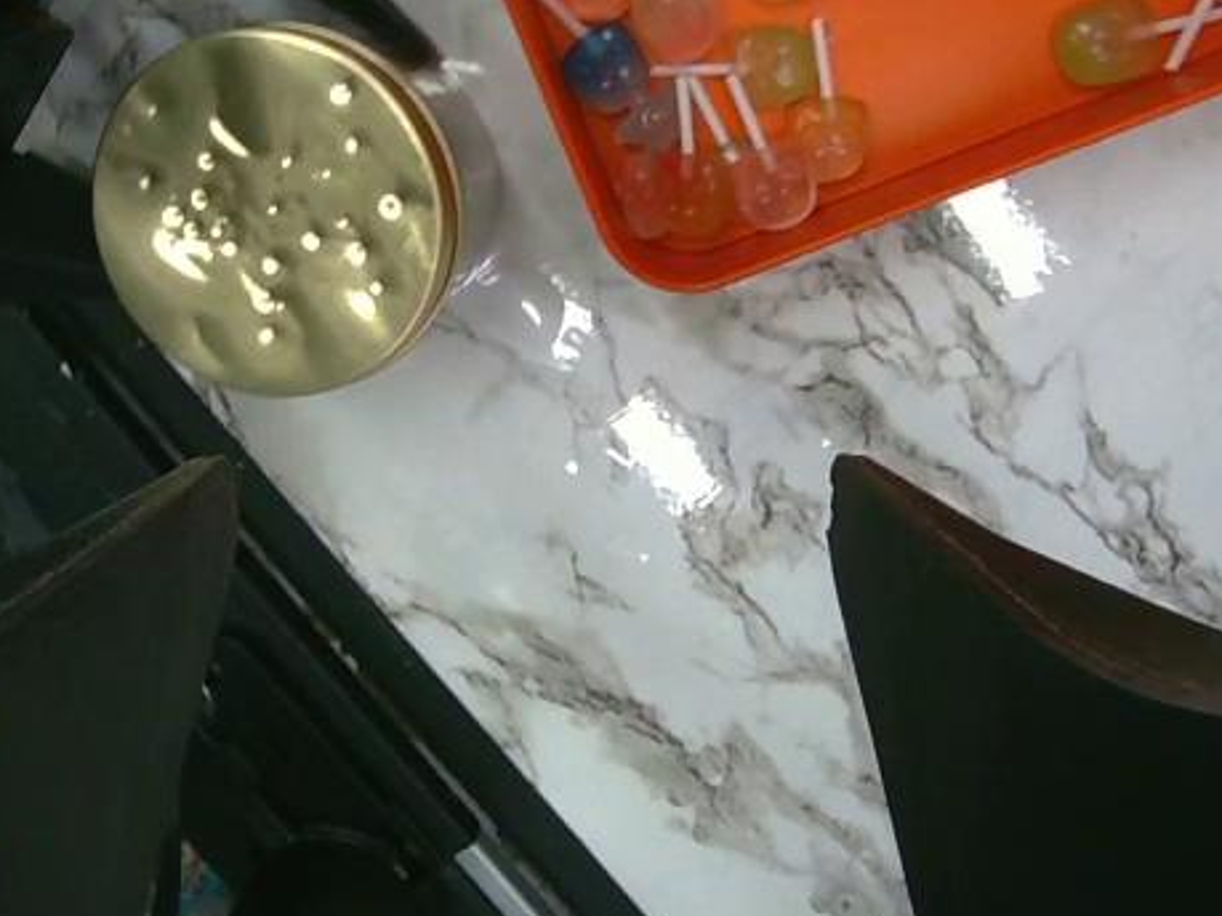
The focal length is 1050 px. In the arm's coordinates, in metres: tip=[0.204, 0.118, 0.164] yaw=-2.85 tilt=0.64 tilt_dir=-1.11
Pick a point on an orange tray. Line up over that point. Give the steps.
Orange tray: pixel (941, 3)
Where the gripper would land: (617, 284)
Error right in the picture: about 0.082 m
Error up in the picture: about 0.075 m
Picture right, in the arm's axes = (cos(yaw), sin(yaw)) = (cos(-2.85), sin(-2.85)) = (-0.958, -0.287)
Picture up, in the arm's axes = (-sin(yaw), cos(yaw)) = (0.287, -0.958)
Move = error right * picture right + error up * picture up = 0.082 * (-0.958, -0.287) + 0.075 * (0.287, -0.958) = (-0.057, -0.095) m
New position = tip + move = (0.204, 0.118) + (-0.057, -0.095) = (0.147, 0.023) m
Length of the move = sqrt((-0.057)^2 + (-0.095)^2) = 0.111 m
Lined up to begin with (within 0.02 m)? 0.111 >= 0.02, so no
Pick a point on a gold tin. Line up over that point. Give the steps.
Gold tin: pixel (278, 190)
Where the gripper would land: (617, 284)
Error right in the picture: about -0.068 m
Error up in the picture: about 0.034 m
Picture right, in the arm's axes = (cos(yaw), sin(yaw)) = (cos(-2.85), sin(-2.85)) = (-0.958, -0.287)
Picture up, in the arm's axes = (-sin(yaw), cos(yaw)) = (0.287, -0.958)
Move = error right * picture right + error up * picture up = -0.068 * (-0.958, -0.287) + 0.034 * (0.287, -0.958) = (0.075, -0.013) m
New position = tip + move = (0.204, 0.118) + (0.075, -0.013) = (0.279, 0.105) m
Length of the move = sqrt(0.075^2 + (-0.013)^2) = 0.076 m
Lined up to begin with (within 0.02 m)? 0.076 >= 0.02, so no
